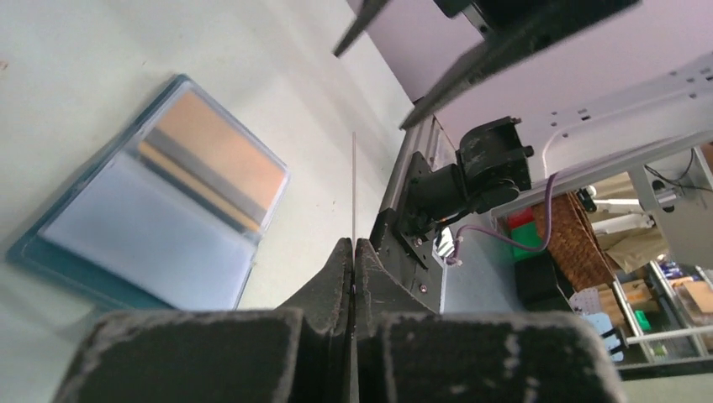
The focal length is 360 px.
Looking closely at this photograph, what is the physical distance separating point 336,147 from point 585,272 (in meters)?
0.618

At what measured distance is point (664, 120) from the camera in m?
0.345

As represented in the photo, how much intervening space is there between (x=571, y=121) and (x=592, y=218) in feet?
3.438

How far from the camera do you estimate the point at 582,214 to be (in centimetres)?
80.9

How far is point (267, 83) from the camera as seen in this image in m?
0.332

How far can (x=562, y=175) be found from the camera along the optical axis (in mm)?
738

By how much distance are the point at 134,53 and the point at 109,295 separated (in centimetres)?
15.7

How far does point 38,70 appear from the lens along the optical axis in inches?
7.11

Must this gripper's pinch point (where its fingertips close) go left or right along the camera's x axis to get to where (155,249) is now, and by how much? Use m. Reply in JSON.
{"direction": "left", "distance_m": 0.101}

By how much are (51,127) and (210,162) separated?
7.7 centimetres

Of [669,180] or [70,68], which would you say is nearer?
[70,68]

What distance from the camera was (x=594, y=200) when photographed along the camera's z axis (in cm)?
120.3

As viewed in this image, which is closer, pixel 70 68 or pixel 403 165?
pixel 70 68

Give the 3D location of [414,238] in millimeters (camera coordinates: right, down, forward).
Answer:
(65, 41, 424)

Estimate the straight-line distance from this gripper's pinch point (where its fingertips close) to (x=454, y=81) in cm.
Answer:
10.8

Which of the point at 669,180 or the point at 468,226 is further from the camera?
the point at 669,180

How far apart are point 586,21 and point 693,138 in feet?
2.177

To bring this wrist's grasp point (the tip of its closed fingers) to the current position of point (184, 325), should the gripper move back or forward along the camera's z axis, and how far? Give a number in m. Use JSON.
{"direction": "back", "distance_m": 0.116}

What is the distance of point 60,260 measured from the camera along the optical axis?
15.1 centimetres

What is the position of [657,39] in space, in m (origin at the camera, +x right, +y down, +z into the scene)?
(0.477, -0.261, 0.570)

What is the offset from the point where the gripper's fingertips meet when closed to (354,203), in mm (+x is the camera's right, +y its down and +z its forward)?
(-2, -17, 211)

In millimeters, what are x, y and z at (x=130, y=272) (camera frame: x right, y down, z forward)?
(-107, 33, 168)

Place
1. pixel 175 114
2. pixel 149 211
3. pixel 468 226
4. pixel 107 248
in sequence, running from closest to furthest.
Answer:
pixel 107 248 → pixel 149 211 → pixel 175 114 → pixel 468 226

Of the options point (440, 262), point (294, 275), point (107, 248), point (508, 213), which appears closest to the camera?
point (107, 248)

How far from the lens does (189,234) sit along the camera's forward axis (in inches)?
7.91

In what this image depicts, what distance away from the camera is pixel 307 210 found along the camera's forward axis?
0.307 m

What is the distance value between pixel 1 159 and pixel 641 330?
423.4 centimetres
